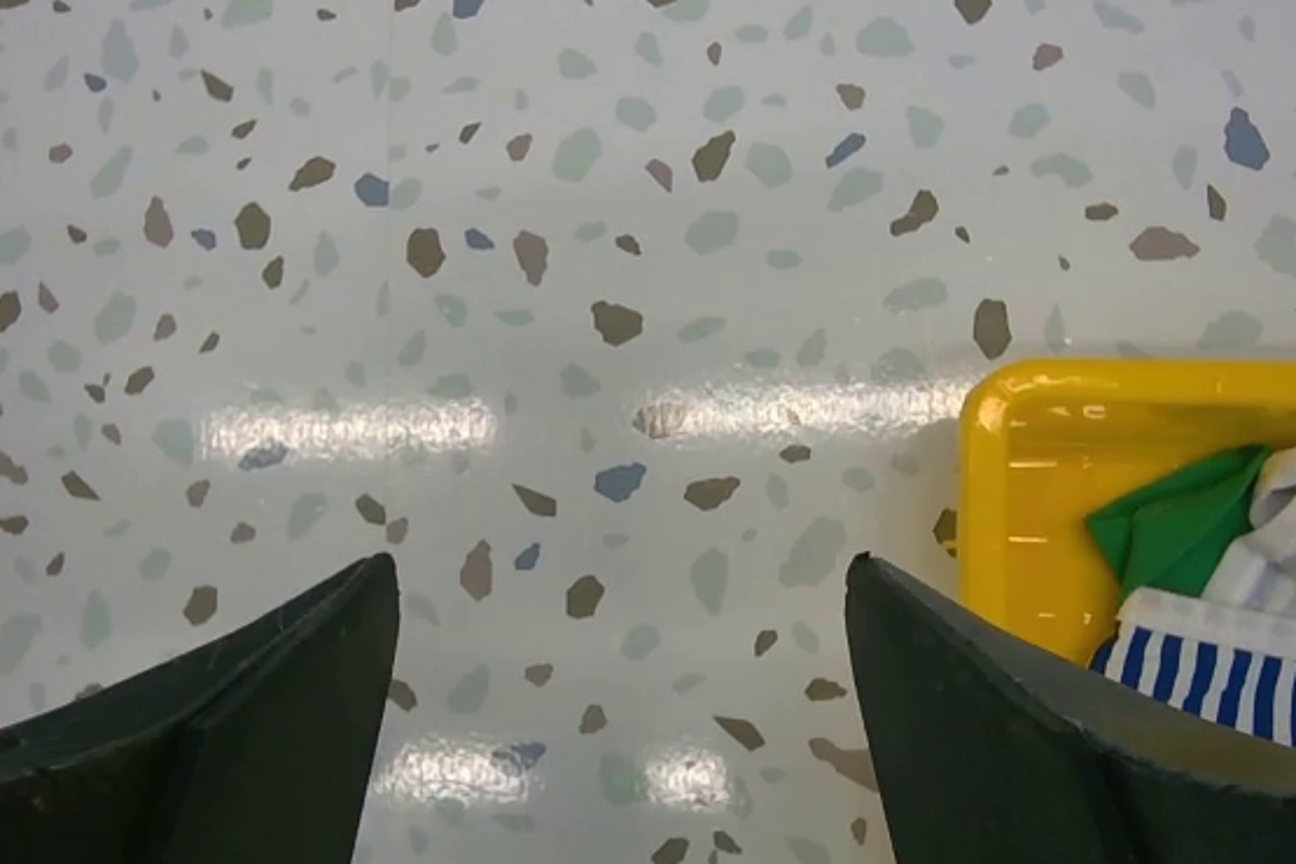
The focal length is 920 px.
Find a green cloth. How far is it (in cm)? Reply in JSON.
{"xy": [1161, 538], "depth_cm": 27.8}
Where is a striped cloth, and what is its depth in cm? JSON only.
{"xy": [1255, 673], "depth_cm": 26.8}
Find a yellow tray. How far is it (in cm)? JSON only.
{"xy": [1063, 435], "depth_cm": 28.5}
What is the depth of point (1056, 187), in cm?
30.9
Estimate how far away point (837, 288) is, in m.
0.317
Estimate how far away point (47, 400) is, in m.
0.358
